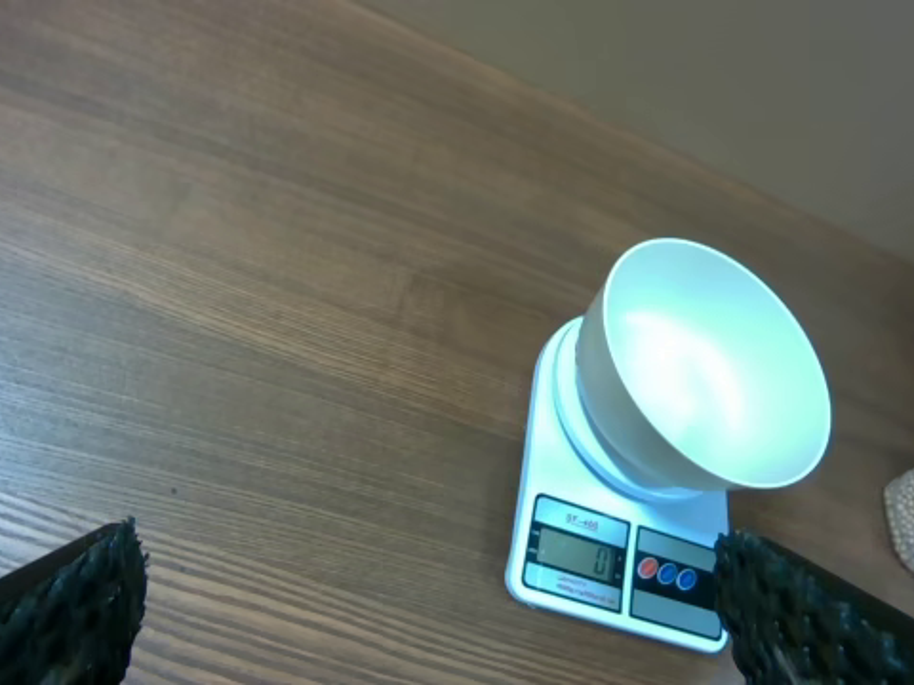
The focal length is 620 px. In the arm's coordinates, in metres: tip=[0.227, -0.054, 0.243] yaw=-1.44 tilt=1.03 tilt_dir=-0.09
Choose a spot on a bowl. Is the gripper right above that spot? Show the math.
Bowl: at (703, 389)
Going straight down, the gripper lands at: (266, 659)
Offset right in the picture ~ 0.271 m
Offset up in the picture ~ 0.176 m
Picture right, in the arm's axes = (cos(yaw), sin(yaw)) = (cos(-1.44), sin(-1.44)) = (0.130, -0.991)
Picture up, in the arm's axes = (-sin(yaw), cos(yaw)) = (0.991, 0.130)
Move = offset right * picture right + offset up * picture up = 0.271 * (0.130, -0.991) + 0.176 * (0.991, 0.130) = (0.210, -0.246) m
New position = tip + move = (0.227, -0.054) + (0.210, -0.246) = (0.437, -0.300) m
Length of the move = sqrt(0.210**2 + (-0.246)**2) = 0.323 m
Lined up (within 0.02 m)? 0.323 >= 0.02, so no
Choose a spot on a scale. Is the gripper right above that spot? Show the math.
Scale: at (610, 562)
Going straight down, the gripper lands at: (266, 659)
Offset right in the picture ~ 0.194 m
Offset up in the picture ~ 0.057 m
Picture right, in the arm's axes = (cos(yaw), sin(yaw)) = (cos(-1.44), sin(-1.44)) = (0.130, -0.991)
Picture up, in the arm's axes = (-sin(yaw), cos(yaw)) = (0.991, 0.130)
Move = offset right * picture right + offset up * picture up = 0.194 * (0.130, -0.991) + 0.057 * (0.991, 0.130) = (0.082, -0.185) m
New position = tip + move = (0.227, -0.054) + (0.082, -0.185) = (0.309, -0.239) m
Length of the move = sqrt(0.082**2 + (-0.185)**2) = 0.202 m
Lined up (within 0.02 m)? 0.202 >= 0.02, so no
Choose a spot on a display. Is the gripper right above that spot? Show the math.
Display: at (568, 552)
Going straight down, the gripper lands at: (266, 659)
Offset right in the picture ~ 0.165 m
Offset up in the picture ~ 0.061 m
Picture right, in the arm's axes = (cos(yaw), sin(yaw)) = (cos(-1.44), sin(-1.44)) = (0.130, -0.991)
Picture up, in the arm's axes = (-sin(yaw), cos(yaw)) = (0.991, 0.130)
Move = offset right * picture right + offset up * picture up = 0.165 * (0.130, -0.991) + 0.061 * (0.991, 0.130) = (0.082, -0.156) m
New position = tip + move = (0.227, -0.054) + (0.082, -0.156) = (0.309, -0.210) m
Length of the move = sqrt(0.082**2 + (-0.156)**2) = 0.176 m
Lined up (within 0.02 m)? 0.176 >= 0.02, so no
